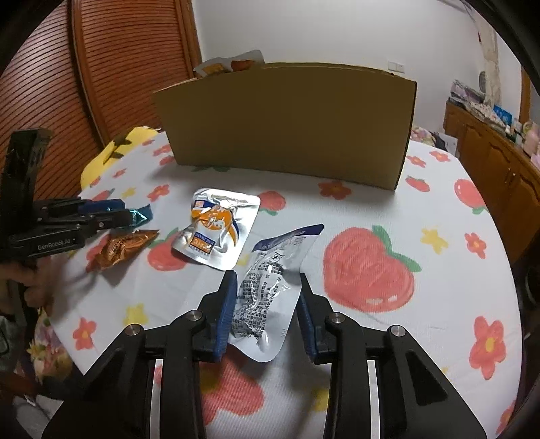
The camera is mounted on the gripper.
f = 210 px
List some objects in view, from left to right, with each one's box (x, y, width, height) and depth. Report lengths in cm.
1. yellow plush toy: [81, 127, 77, 62], 59.7 cm
2. brown candy wrapper: [94, 230, 65, 39], 14.9 cm
3. brown cardboard box: [154, 63, 262, 127], 16.7 cm

